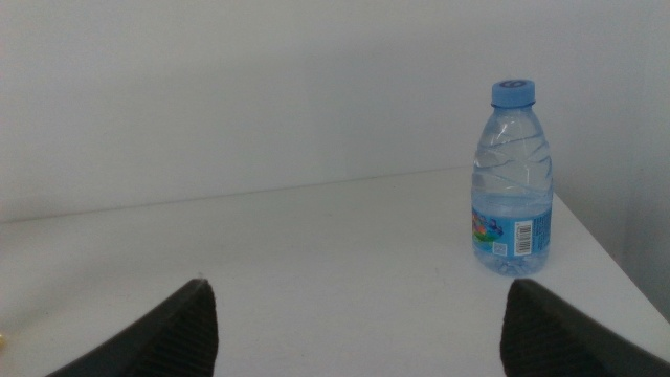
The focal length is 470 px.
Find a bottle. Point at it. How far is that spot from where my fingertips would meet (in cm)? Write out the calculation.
Where the fingertips would meet: pixel (361, 314), depth ≈ 11.9 cm
Bottle: pixel (513, 184), depth ≈ 37.9 cm
Ahead = object depth − fingertip depth = 37.9 − 11.9 = 26.0 cm
Right of the fingertips ≈ 13.6 cm
Down from the fingertips ≈ -3.4 cm
Total distance = √(ahead² + right² + down²) = √(26.0² + 13.6² + (-3.4)²) = 29.5 cm
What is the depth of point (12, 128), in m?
0.643
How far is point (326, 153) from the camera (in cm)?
64.6
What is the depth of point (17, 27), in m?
0.584
